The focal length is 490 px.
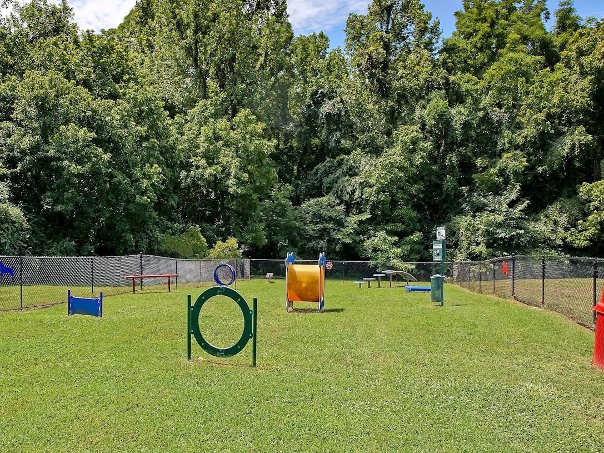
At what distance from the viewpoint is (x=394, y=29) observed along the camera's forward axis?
120 feet

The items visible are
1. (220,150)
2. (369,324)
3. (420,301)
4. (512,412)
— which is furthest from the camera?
(220,150)

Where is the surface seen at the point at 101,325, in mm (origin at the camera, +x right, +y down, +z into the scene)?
(-4478, 2201, 10400)

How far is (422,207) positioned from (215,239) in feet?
48.3

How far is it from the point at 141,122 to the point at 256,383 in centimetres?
2437

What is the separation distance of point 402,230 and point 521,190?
8.52 meters

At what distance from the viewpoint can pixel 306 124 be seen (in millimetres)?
39496

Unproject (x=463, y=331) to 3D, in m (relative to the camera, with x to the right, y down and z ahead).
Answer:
(3.35, 2.23, 10.91)

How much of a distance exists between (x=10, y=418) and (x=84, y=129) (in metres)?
20.2

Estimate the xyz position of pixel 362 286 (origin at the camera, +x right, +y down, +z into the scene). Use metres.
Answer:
(2.70, 2.83, 23.66)

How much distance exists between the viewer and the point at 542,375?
7.42 meters

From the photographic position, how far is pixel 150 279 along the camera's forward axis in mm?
19850

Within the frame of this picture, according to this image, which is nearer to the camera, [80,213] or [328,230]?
[80,213]

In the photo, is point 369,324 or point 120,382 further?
point 369,324

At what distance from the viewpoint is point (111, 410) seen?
5.24m

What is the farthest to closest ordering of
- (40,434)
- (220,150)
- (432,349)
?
(220,150), (432,349), (40,434)

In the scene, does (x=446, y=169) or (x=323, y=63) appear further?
(x=323, y=63)

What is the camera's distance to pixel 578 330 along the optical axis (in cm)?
1105

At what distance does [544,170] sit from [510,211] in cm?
377

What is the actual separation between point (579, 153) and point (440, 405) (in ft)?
99.2

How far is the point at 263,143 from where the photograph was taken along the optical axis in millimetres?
31498

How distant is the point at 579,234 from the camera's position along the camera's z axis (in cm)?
3039

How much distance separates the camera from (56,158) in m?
22.9
